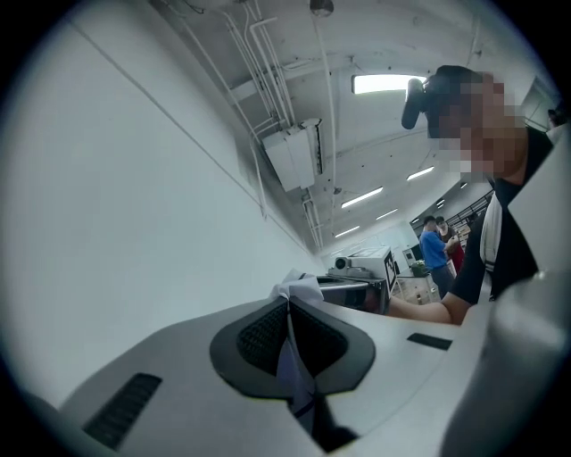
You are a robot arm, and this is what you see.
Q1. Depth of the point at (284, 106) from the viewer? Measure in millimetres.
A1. 1179 millimetres

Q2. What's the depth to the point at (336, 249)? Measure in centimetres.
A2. 634.5 centimetres

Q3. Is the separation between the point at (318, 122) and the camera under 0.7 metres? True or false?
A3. false

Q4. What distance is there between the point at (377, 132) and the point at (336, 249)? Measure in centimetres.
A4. 525.0 centimetres

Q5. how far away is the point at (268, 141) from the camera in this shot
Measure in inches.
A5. 55.5 inches

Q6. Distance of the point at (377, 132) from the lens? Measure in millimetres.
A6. 2052 millimetres

